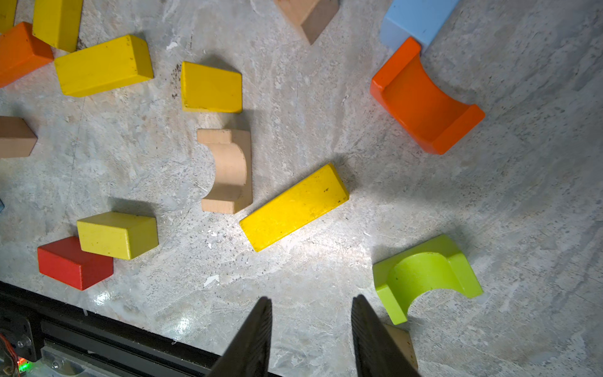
(1) Would pulling the long yellow bar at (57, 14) to the right bring it closer to the centre of the photo?
Solution: yes
(2) Which horizontal direction in the camera image points from the long yellow block at (321, 193) toward the long yellow bar: right or left?
Solution: left
(3) If the picture loses rows of pixels from its top, does the long yellow bar outlast the long yellow block at (321, 193)?
Solution: no
